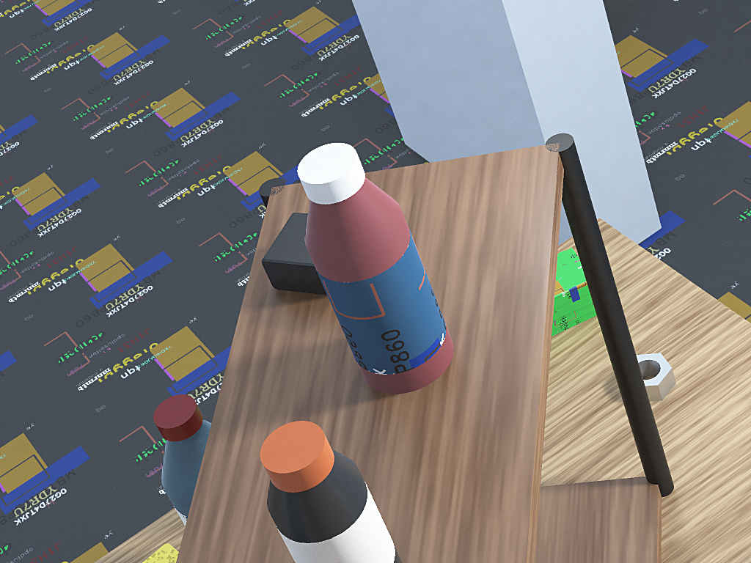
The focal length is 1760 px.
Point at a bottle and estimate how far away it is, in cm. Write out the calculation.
Pixel: (372, 273)
Endpoints: (324, 287), (416, 248)
Span in pixels = sqrt((416 - 324)**2 + (287 - 248)**2) = 100 px
Actual span ~ 4.9 cm
Distance from the camera = focal length * actual span / span in pixels = 1760 * 4.9 / 100 = 86.2 cm
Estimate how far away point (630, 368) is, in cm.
113.9
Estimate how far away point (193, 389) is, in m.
2.721
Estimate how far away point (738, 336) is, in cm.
131.0
